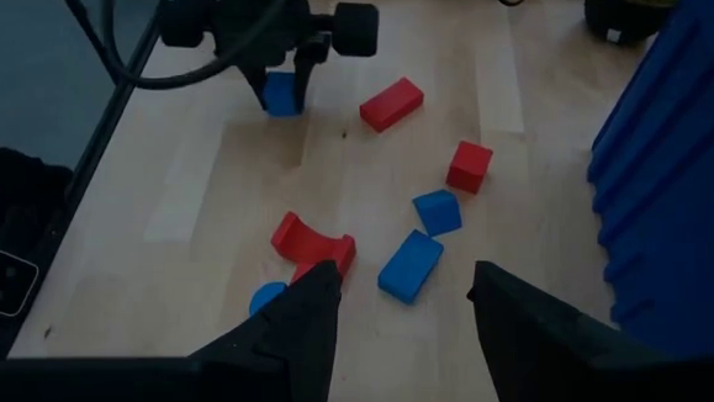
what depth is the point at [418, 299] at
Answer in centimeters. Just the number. 31.8
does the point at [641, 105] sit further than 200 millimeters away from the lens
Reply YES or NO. YES
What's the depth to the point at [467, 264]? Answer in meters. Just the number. 0.330
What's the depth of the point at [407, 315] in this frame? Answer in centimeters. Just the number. 31.2
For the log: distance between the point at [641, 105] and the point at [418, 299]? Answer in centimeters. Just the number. 21.1
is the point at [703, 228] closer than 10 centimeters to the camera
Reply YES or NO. NO
